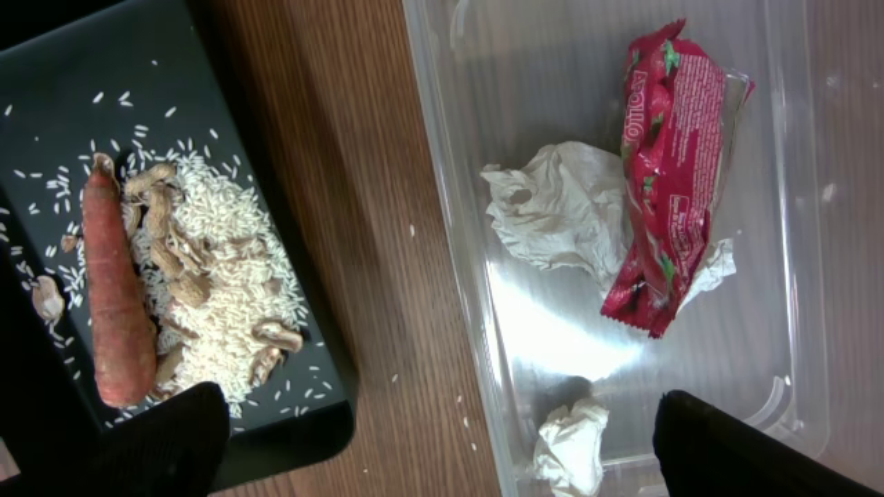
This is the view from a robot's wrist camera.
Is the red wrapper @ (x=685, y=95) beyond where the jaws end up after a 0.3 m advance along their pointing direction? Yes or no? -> No.
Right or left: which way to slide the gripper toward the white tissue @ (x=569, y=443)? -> Right!
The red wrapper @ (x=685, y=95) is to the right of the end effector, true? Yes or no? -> Yes.
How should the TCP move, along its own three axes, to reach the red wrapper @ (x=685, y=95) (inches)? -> Right 4 in, up 2 in, forward 5 in.
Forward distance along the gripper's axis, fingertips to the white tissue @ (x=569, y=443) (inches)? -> 4 in.
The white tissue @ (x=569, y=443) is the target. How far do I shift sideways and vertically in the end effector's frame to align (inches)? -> Right 3 in, down 5 in.
